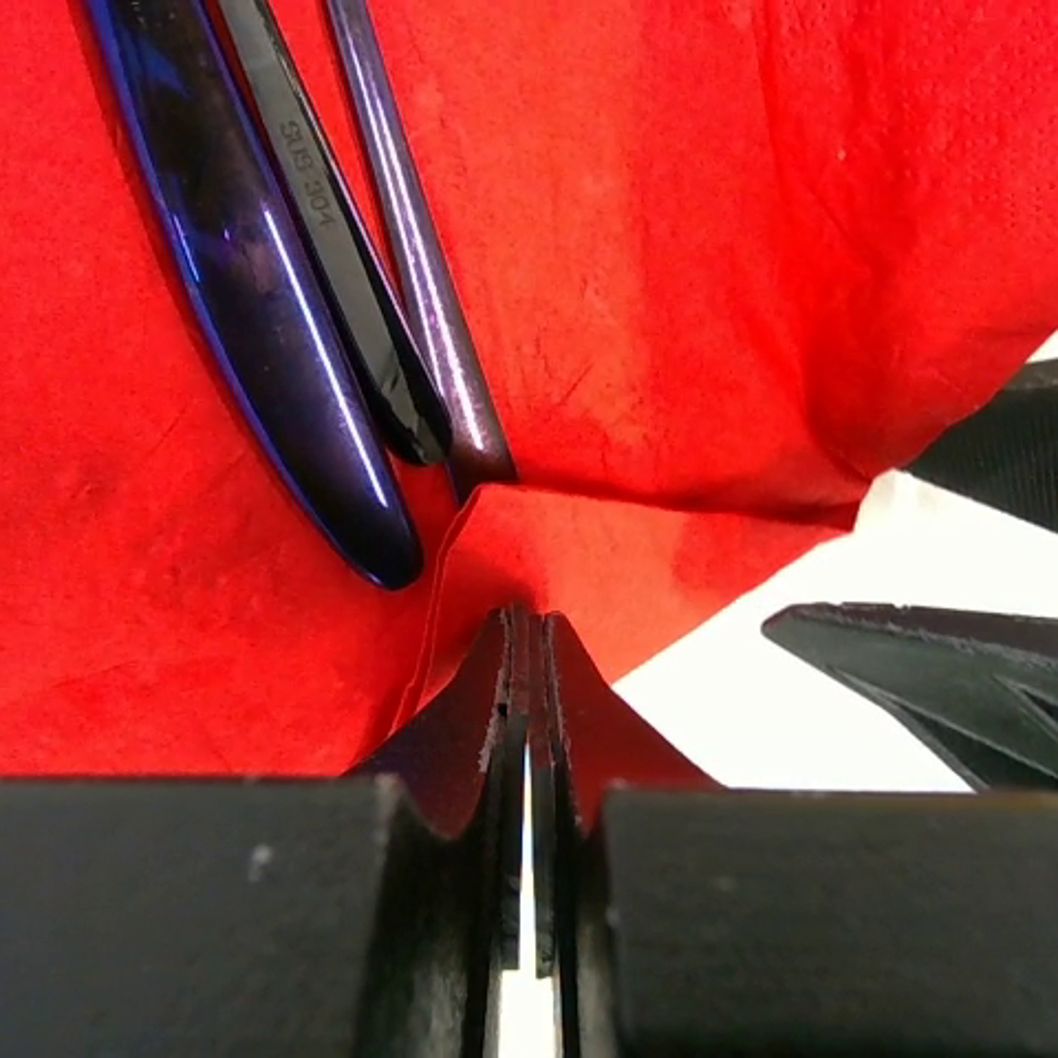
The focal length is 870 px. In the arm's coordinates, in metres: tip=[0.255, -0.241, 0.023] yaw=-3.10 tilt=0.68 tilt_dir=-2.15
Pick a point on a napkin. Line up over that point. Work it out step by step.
Napkin: at (829, 243)
Going straight down, the gripper lands at: (507, 622)
Error right in the image ≈ 0.054 m
Error up in the image ≈ 0.065 m
Image right, in the arm's axes = (cos(yaw), sin(yaw)) = (cos(-3.10), sin(-3.10)) = (-0.999, -0.042)
Image up, in the arm's axes = (-sin(yaw), cos(yaw)) = (0.042, -0.999)
Move = error right · image right + error up · image up = 0.054 · (-0.999, -0.042) + 0.065 · (0.042, -0.999) = (-0.051, -0.067) m
New position = tip + move = (0.255, -0.241) + (-0.051, -0.067) = (0.204, -0.308) m
Distance to move = √((-0.051)² + (-0.067)²) = 0.084 m
Lined up to begin with (within 0.02 m)? 0.084 ≥ 0.02, so no
